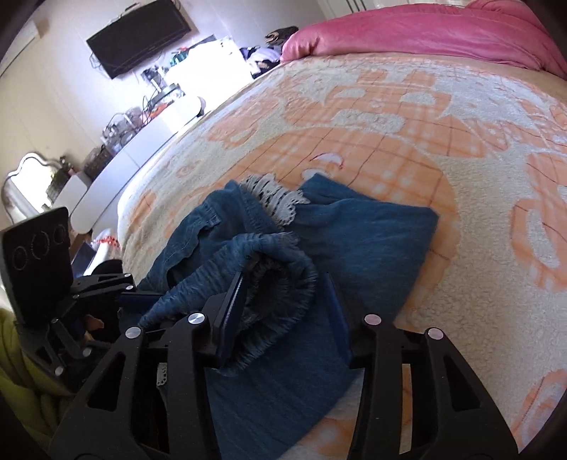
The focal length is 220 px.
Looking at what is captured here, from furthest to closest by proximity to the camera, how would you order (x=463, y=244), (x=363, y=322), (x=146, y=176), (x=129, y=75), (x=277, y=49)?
(x=277, y=49) → (x=129, y=75) → (x=146, y=176) → (x=463, y=244) → (x=363, y=322)

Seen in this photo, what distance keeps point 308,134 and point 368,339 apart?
10.69 inches

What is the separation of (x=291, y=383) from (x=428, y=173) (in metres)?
0.197

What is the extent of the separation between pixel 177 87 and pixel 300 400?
1.722 metres

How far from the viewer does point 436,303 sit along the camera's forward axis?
0.333 ft

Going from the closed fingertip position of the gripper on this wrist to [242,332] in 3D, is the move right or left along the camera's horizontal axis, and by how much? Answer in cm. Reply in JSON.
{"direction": "left", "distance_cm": 2.7}

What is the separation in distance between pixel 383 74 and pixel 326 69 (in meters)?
0.204

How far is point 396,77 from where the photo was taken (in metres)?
0.309

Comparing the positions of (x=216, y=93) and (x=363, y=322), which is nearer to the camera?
(x=363, y=322)

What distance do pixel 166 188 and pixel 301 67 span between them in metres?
0.563

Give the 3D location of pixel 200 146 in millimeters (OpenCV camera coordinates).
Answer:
(-192, -185, 458)

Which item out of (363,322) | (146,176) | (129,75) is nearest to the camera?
(363,322)

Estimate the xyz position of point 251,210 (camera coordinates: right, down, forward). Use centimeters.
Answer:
(-2.6, -1.3, 17.4)

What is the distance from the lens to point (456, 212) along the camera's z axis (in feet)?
0.419

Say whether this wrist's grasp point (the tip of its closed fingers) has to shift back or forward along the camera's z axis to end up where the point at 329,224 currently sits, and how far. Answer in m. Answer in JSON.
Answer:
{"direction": "forward", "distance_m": 0.021}

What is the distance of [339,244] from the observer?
0.138 metres

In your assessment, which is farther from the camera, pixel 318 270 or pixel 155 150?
pixel 155 150

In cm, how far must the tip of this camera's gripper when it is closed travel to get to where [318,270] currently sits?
2.2

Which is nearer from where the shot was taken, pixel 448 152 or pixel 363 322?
pixel 363 322

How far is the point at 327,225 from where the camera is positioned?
0.151 meters

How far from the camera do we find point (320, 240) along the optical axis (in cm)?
14.6

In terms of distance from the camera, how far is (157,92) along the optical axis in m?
1.229

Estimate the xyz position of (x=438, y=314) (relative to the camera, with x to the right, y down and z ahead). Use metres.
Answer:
(0.091, 0.052, 0.097)

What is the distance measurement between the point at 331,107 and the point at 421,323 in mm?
331

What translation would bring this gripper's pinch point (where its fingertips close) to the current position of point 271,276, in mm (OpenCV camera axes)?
(-9, -5, 2)

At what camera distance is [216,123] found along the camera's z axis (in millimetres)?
521

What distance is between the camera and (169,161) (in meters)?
0.506
